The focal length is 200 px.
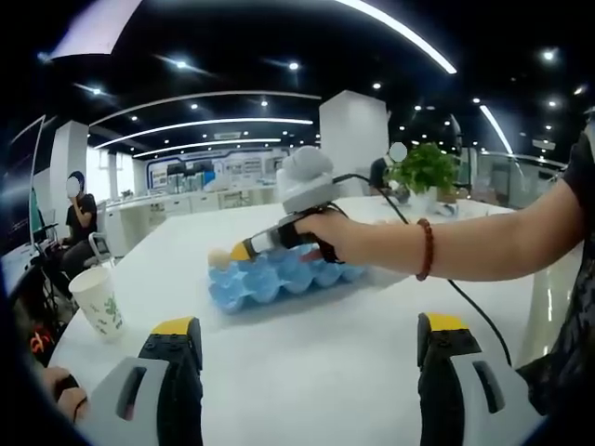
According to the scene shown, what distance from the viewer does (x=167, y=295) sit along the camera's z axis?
0.249 metres

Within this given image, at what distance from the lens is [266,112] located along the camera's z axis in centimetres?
442.4

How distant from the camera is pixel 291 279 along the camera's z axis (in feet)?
0.850

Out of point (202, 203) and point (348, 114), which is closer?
point (202, 203)

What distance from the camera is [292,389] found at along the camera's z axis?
126 mm

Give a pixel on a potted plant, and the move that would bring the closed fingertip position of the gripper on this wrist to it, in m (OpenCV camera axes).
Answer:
(423, 172), offset (0.529, -0.292, 0.622)

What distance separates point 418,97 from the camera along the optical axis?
3.054m

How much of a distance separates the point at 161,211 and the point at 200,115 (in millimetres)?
2717

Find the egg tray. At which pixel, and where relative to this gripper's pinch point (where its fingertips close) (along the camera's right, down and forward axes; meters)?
(279, 279), offset (-0.032, 0.020, 0.129)

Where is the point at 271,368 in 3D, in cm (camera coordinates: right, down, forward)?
(-3.3, 13.4, 14.9)

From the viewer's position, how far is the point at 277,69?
2594 millimetres

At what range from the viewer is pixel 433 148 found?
2.340ft

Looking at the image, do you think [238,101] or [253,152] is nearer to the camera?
[238,101]

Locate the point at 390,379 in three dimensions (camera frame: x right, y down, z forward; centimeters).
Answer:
(7.7, 13.8, 12.5)

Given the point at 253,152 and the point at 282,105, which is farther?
the point at 253,152

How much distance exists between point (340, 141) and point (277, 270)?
12.144 feet

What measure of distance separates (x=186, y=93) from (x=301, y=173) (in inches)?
163.63

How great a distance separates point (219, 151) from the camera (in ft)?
16.140

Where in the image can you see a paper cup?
[98, 299]

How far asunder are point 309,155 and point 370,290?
0.687ft
